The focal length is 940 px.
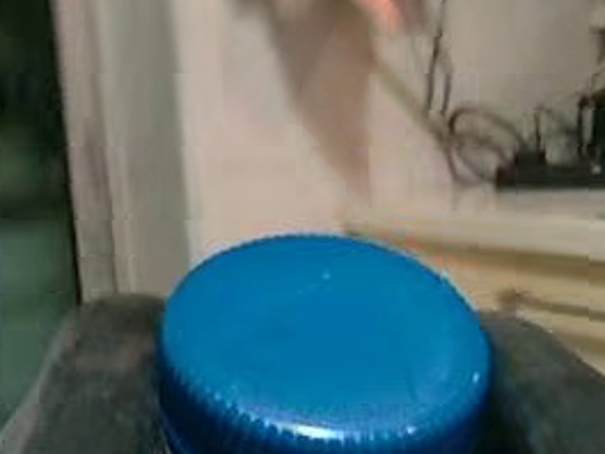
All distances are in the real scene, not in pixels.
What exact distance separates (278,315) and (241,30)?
86.9 cm

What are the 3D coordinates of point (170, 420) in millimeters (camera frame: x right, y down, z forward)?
(-11, 16, 76)

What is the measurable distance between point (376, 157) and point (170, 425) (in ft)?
3.286

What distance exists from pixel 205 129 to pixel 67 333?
0.850m

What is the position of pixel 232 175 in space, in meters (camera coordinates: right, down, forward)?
(-0.072, -0.052, 0.950)

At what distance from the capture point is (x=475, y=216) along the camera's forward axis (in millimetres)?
936

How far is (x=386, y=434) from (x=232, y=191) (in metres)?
0.889

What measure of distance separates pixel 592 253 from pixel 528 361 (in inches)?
31.84

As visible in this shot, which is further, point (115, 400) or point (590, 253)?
point (590, 253)

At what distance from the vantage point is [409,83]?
3.609ft

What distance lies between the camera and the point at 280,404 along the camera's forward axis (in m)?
0.071

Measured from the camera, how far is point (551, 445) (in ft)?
0.236

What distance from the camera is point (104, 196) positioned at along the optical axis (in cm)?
96.1

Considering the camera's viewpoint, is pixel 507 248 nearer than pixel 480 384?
No

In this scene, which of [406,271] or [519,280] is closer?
[406,271]

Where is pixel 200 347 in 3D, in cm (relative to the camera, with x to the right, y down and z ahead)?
(-0.8, 1.0, 7.6)

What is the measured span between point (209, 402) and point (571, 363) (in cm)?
3.2

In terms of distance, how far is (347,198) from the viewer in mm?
1045

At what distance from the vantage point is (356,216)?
3.424 ft

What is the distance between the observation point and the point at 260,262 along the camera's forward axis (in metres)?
0.089

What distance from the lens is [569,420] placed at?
0.074 meters
